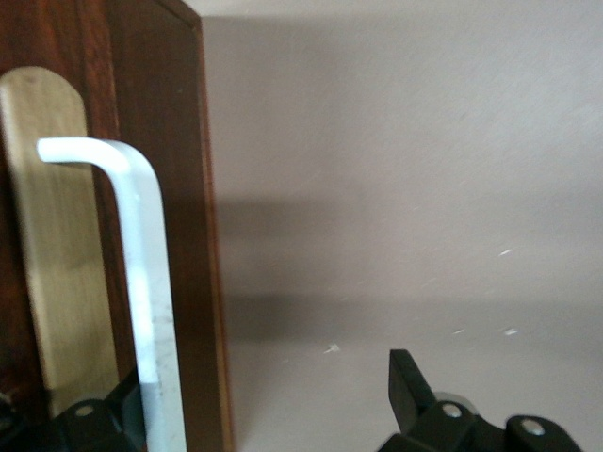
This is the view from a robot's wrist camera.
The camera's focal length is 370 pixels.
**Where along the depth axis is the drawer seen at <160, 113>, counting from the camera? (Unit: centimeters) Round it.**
20 cm

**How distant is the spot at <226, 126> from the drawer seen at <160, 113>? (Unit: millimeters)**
65 mm

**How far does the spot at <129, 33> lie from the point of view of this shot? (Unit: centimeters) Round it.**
17 cm

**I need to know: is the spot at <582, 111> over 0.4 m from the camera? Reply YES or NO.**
NO

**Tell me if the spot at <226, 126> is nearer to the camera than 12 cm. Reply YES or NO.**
NO

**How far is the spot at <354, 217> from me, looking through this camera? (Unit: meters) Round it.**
0.25 m

